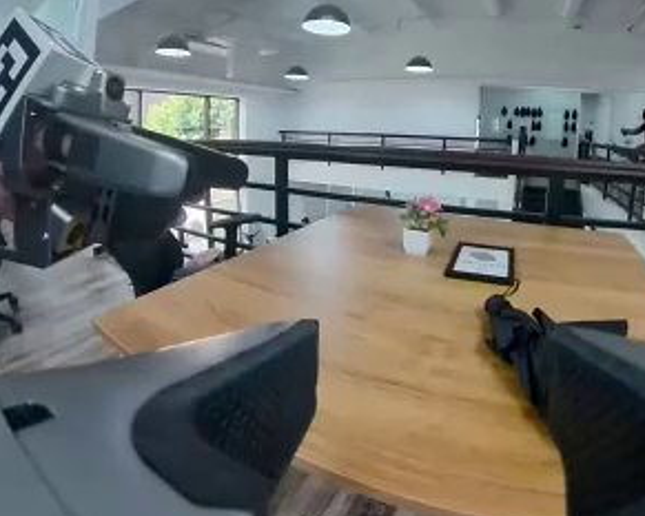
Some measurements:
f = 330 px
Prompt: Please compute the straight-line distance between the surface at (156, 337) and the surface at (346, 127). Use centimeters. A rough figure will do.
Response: 638 centimetres

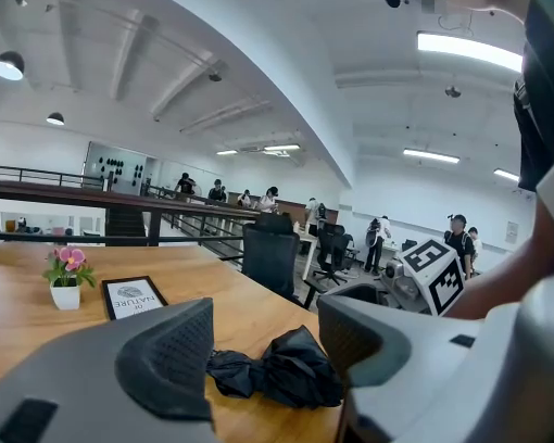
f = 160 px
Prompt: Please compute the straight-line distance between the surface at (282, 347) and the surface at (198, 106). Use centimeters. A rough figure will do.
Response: 508 centimetres

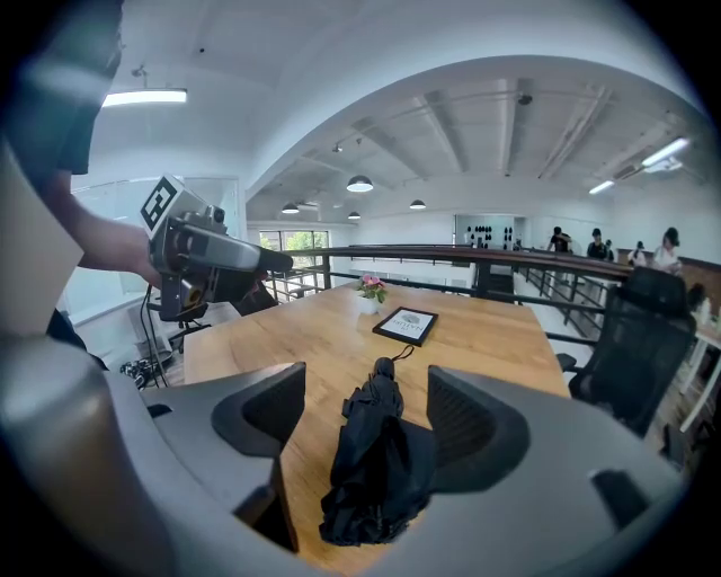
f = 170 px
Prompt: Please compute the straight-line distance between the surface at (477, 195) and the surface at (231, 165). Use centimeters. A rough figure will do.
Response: 625 centimetres

